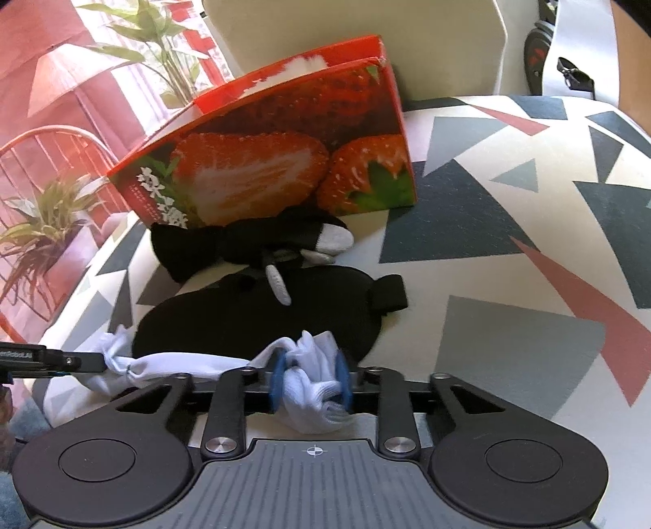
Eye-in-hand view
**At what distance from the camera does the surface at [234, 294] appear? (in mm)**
Close to 245 mm.

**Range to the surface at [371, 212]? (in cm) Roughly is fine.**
Approximately 26 cm.

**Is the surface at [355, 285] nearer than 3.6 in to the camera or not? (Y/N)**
N

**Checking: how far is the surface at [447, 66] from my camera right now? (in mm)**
Approximately 354 mm.

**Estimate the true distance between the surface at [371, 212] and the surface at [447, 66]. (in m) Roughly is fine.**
I'd say 0.34 m.

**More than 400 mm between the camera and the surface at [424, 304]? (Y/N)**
N

